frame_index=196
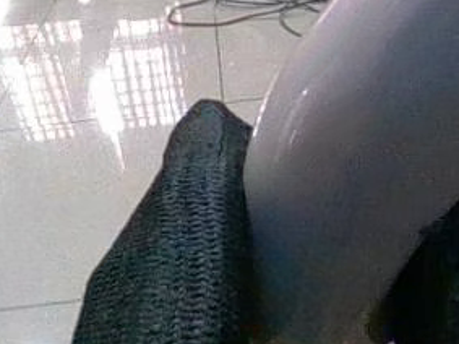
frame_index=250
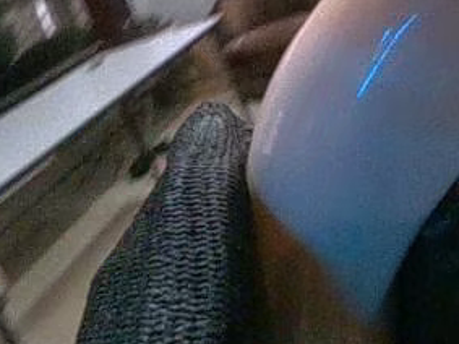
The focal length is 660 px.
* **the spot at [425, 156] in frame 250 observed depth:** 2.5 inches
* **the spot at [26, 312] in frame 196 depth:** 38.1 inches
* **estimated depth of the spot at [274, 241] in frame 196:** 2.8 inches
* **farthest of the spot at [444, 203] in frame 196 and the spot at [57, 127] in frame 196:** The spot at [57, 127] in frame 196
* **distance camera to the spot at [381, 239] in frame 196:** 2.5 inches
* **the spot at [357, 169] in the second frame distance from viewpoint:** 2.5 inches
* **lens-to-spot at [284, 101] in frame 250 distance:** 2.8 inches
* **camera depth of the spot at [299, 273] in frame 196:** 2.8 inches
